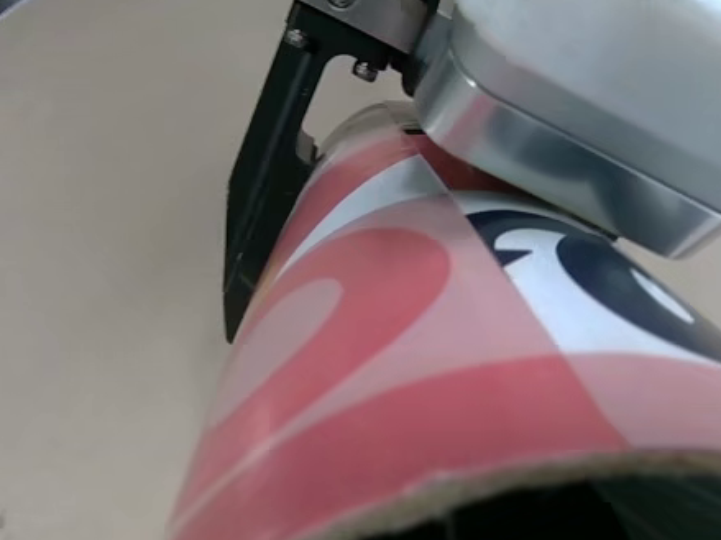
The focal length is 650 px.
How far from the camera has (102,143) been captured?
19.5 centimetres

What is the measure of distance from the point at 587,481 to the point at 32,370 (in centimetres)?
15.5

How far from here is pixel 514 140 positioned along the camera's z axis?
0.081m

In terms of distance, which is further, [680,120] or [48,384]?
[48,384]

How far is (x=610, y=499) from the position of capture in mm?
75

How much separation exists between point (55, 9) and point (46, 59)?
0.055 feet

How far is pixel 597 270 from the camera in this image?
71mm

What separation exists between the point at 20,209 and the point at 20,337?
3.6 cm

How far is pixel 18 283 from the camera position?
0.588ft

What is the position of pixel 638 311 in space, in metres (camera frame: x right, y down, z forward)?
(0.028, 0.004, 0.063)

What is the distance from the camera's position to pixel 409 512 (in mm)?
40

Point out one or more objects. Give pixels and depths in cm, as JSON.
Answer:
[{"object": "pink-and-white cardboard tube", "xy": [391, 337], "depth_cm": 5.9}]

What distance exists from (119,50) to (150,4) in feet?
0.063

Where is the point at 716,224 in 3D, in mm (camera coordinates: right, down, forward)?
(45, -6, 81)

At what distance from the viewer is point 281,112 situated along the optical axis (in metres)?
0.148

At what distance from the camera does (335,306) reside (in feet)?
0.232
